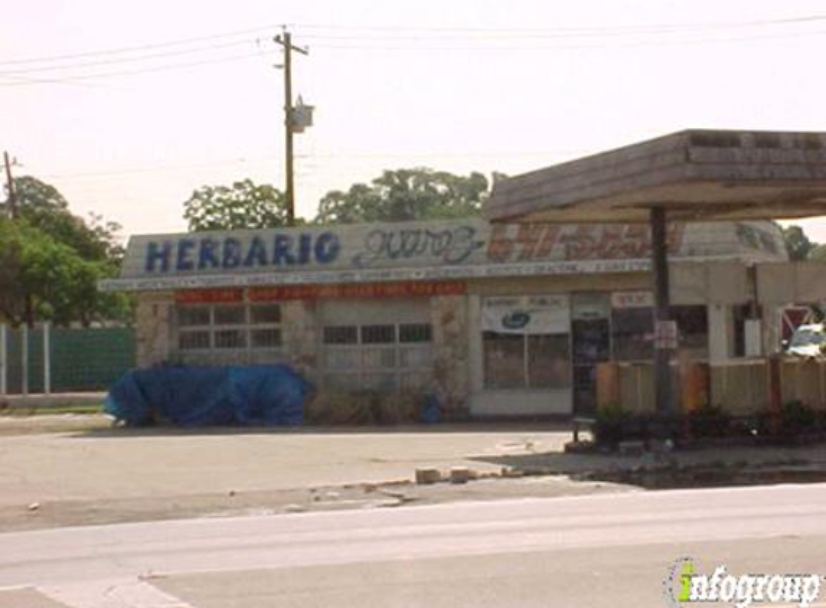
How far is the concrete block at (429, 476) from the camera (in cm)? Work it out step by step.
Edge pixels: (414, 477), (441, 475)
Physical size ≈ 36.4 cm
Apparent size = √((441 - 414)² + (477 - 475)²) = 27 px
Focal length ≈ 1550 px
Distance from the camera = focal length · physical size / apparent size = 1550 · 36.4 / 27 = 2089.6 cm
